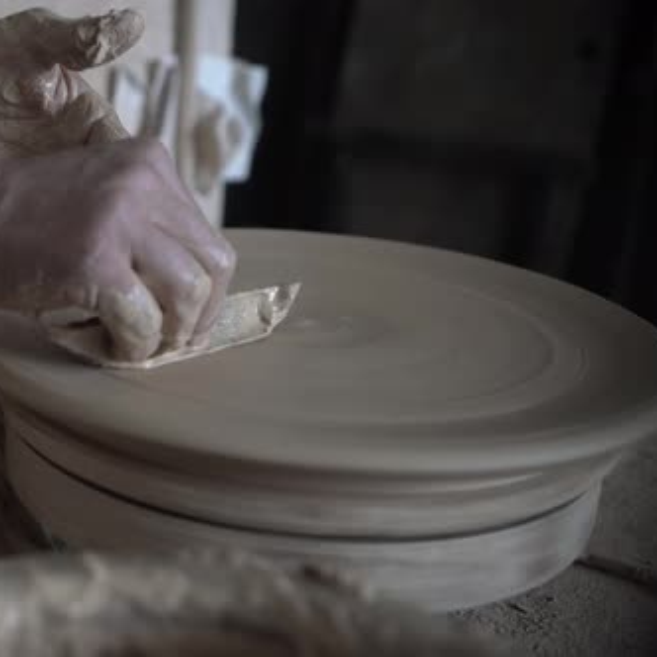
Operator: What's the range from the camera to the clay-covered tool near (220, 335), in cm?
Robot: 79.6
